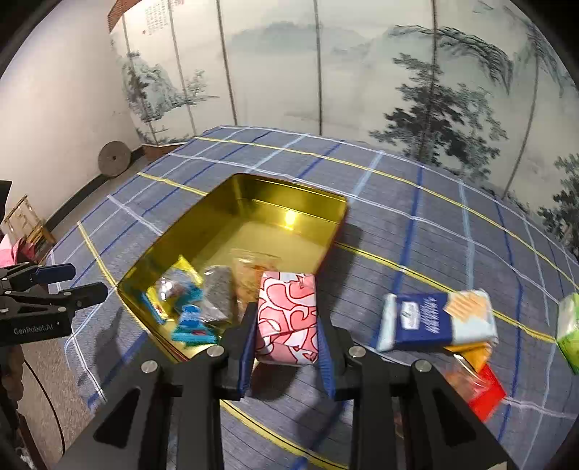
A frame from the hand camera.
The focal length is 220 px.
Is the surface at (x=124, y=118) or is the surface at (x=221, y=64) the farther one from the camera? Reply in plain English.
My answer is the surface at (x=124, y=118).

Range to the surface at (x=425, y=304) in cm? Reply in plain English.
17.7 centimetres, roughly.

What is the distance between the surface at (x=468, y=198) and the surface at (x=253, y=386), measured point to point in cm? Reply in plain English.
Roughly 49.0 centimetres in a straight line.

Let me know the depth of the surface at (x=253, y=386). Report lengths in cm. Reply in plain English.
The depth is 16.7 centimetres.

